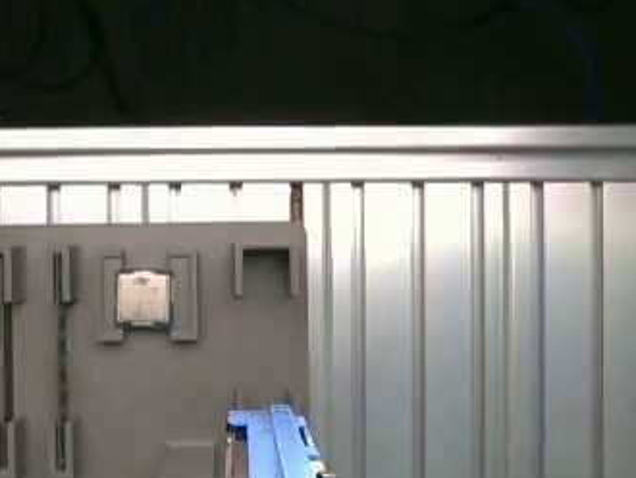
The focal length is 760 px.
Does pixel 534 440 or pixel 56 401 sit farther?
pixel 534 440

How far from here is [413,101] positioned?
1371mm

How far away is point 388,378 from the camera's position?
1.640 ft

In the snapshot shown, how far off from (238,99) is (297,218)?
874 millimetres

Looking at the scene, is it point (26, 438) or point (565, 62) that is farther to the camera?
point (565, 62)

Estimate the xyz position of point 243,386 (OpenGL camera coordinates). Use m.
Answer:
(-0.047, -0.094, -0.480)

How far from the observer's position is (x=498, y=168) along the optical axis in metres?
0.515

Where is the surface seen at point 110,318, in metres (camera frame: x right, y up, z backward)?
(-0.129, -0.050, -0.465)

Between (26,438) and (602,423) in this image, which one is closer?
(26,438)

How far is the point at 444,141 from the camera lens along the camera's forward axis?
1.676 ft

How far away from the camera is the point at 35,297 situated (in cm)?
46.6

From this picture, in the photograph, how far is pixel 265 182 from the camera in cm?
49.8

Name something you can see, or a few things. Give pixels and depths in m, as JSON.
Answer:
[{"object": "grey fixture plate", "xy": [145, 388], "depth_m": 0.472}, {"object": "ribbed table", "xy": [590, 388], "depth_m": 0.514}]

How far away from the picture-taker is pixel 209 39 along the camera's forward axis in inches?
52.36

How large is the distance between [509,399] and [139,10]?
3.433 ft

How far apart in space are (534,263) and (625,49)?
1.041 meters

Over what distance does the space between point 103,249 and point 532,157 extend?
286 mm

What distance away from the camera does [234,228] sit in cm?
48.5
